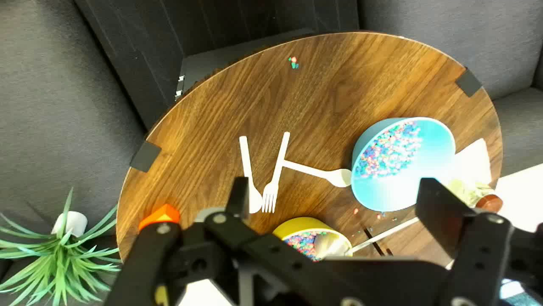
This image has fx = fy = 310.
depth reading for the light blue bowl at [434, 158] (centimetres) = 54.1
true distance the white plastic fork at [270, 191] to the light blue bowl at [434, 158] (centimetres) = 29.0
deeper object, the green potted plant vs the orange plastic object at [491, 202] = green potted plant
